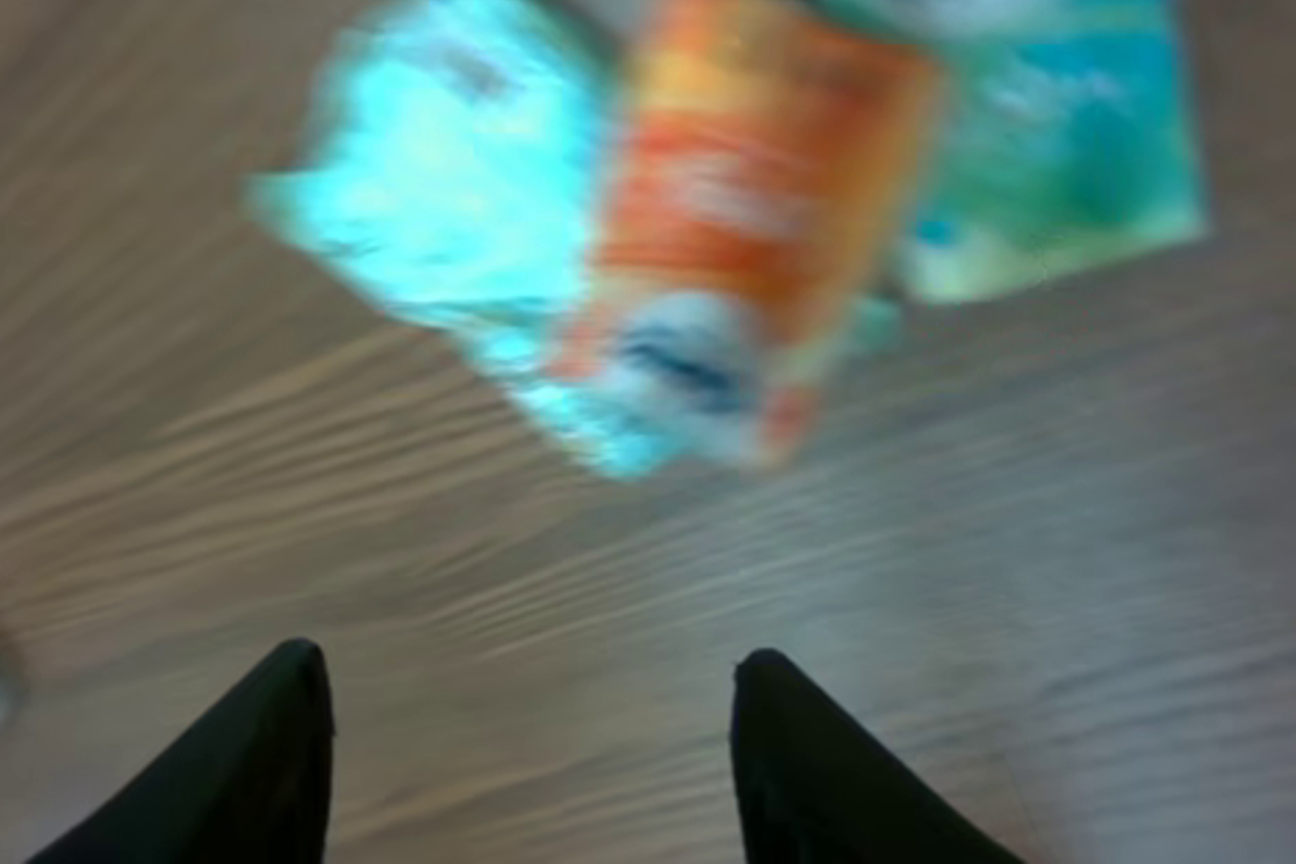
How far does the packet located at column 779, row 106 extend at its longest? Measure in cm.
It's 8 cm long.
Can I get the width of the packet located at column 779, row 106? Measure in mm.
That'd be about 50 mm.
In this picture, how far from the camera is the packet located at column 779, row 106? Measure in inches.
Its depth is about 6 in.
